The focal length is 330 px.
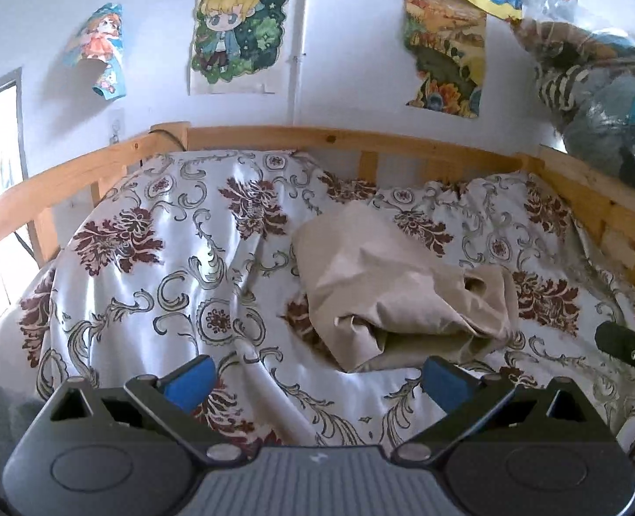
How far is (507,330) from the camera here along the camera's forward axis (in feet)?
1.08

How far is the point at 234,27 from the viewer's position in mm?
700

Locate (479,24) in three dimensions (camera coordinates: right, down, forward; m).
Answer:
(0.476, -0.711, 0.689)

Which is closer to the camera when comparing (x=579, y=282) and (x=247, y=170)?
(x=579, y=282)

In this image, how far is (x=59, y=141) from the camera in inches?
30.91

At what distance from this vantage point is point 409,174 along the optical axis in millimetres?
862

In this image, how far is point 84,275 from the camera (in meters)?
0.32

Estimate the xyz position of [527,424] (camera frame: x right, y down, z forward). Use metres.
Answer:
(0.051, 0.039, 0.059)

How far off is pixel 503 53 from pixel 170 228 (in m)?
1.03

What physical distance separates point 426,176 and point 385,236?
1.574 ft

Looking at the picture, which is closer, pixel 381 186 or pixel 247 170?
pixel 247 170

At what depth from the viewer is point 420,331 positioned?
333mm

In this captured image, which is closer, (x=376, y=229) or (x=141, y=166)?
(x=376, y=229)

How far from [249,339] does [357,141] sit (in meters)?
0.63

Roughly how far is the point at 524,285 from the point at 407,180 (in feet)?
1.50

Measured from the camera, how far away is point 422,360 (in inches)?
14.34

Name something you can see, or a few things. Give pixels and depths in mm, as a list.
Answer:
- floral bedspread (176, 261): 419 mm
- beige garment (386, 300): 328 mm
- wooden bed rail (360, 138): 808 mm

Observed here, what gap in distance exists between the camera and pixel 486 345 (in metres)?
0.37
